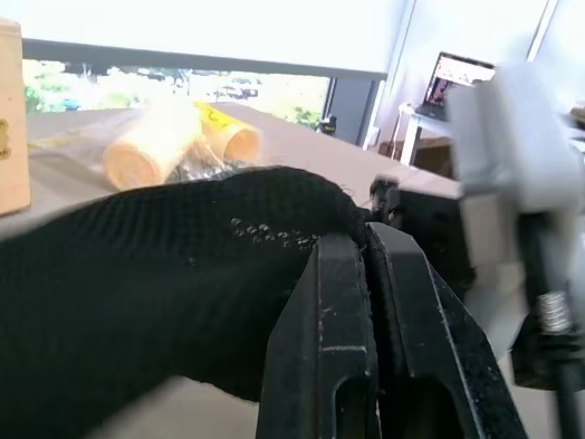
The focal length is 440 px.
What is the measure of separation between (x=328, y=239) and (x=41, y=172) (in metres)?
0.412

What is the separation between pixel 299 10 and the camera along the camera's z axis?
46.61 inches

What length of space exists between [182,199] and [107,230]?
0.075 ft

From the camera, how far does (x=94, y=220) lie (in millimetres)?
128

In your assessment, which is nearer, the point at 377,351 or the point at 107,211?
the point at 377,351

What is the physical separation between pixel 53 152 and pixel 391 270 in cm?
46.9

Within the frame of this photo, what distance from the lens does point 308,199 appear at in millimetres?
112

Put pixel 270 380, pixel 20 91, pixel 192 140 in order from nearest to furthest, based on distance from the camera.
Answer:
pixel 270 380 → pixel 20 91 → pixel 192 140

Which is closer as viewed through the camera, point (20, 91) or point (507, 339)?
point (507, 339)

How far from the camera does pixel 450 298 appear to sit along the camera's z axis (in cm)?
7.0

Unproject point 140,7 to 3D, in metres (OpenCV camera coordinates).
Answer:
(-0.308, -0.431, 0.889)

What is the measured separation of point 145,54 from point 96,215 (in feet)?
3.025

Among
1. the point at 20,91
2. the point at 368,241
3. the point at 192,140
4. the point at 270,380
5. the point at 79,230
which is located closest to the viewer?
the point at 270,380

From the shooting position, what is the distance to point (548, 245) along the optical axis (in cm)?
10.4

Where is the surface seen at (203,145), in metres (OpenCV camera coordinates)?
(-0.093, -0.078, 0.465)

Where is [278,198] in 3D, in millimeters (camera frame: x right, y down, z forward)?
(-3, -6, 114)

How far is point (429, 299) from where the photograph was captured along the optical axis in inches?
2.65

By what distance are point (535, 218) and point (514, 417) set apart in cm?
6.4

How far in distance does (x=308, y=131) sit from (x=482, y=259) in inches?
27.00

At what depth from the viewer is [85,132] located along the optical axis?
0.454 m

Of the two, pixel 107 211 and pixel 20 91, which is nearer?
pixel 107 211

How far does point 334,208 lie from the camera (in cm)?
10.9

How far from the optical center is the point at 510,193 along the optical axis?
0.348ft
